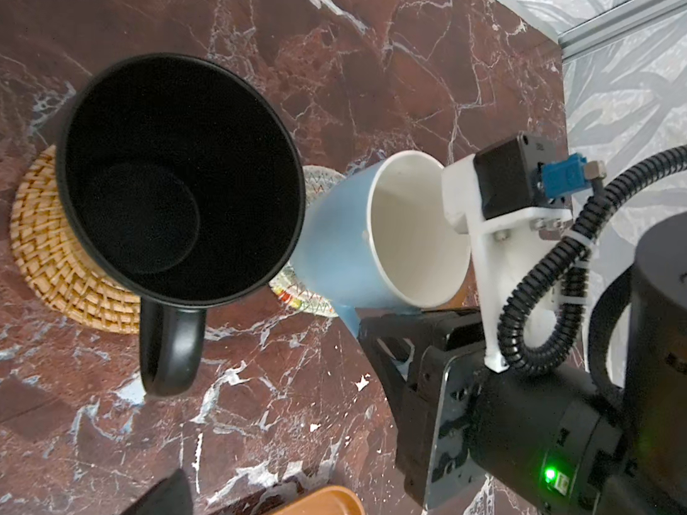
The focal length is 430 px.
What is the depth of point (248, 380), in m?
0.276
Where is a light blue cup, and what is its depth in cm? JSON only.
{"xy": [368, 246], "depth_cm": 21.4}
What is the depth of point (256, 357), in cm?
28.1
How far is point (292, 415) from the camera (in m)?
0.294
